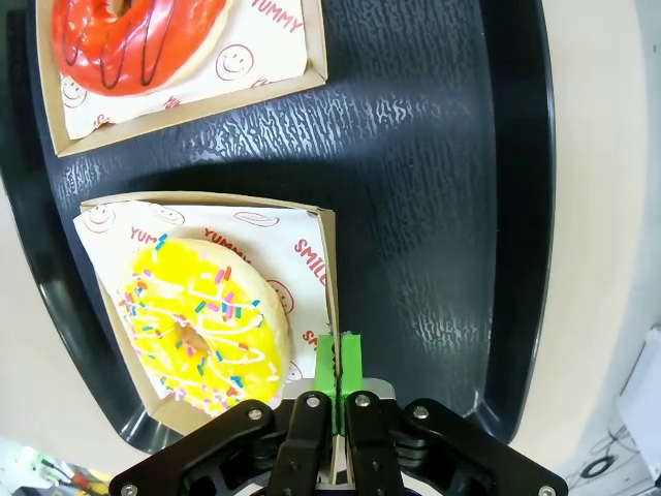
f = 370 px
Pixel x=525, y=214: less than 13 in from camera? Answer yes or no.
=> Yes
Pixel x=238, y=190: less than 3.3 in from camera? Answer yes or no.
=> No
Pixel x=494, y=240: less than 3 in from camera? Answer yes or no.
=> No
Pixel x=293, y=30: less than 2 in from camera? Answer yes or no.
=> No
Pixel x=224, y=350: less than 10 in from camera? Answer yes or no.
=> Yes
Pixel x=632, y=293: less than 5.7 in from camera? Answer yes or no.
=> No
